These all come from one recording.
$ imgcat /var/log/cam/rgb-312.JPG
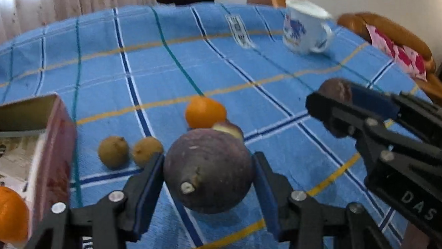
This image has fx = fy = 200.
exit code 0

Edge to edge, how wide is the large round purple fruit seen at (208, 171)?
About 4.8 centimeters
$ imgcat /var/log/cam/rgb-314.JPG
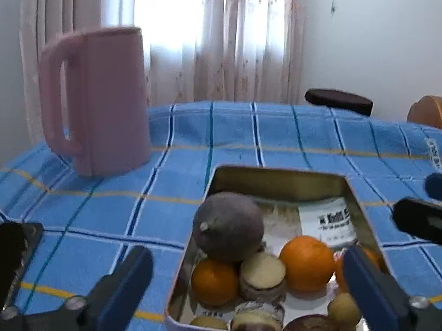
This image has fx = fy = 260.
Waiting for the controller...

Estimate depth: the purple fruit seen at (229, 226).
About 16.5 centimeters
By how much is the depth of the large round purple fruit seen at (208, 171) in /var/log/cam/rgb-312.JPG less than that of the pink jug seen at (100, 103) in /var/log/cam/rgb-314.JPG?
21.2 centimeters
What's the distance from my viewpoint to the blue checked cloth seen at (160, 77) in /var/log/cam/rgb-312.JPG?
About 27.1 centimeters
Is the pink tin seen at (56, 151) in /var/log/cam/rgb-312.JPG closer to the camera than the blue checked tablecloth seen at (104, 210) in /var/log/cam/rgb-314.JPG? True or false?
True
